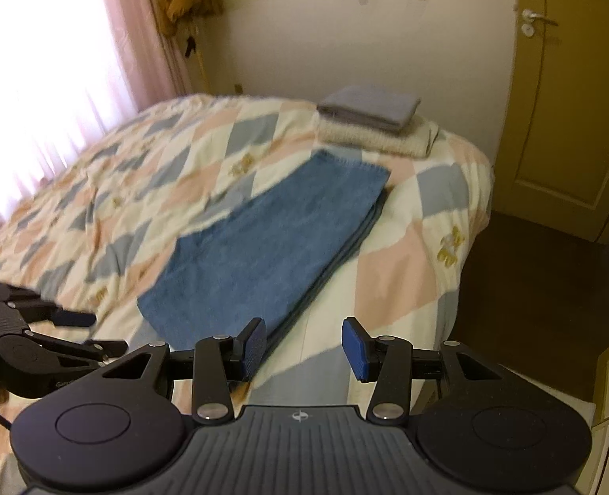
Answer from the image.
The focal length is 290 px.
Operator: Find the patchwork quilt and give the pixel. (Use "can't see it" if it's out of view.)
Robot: [154, 159]
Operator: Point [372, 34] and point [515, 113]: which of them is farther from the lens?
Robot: Point [372, 34]
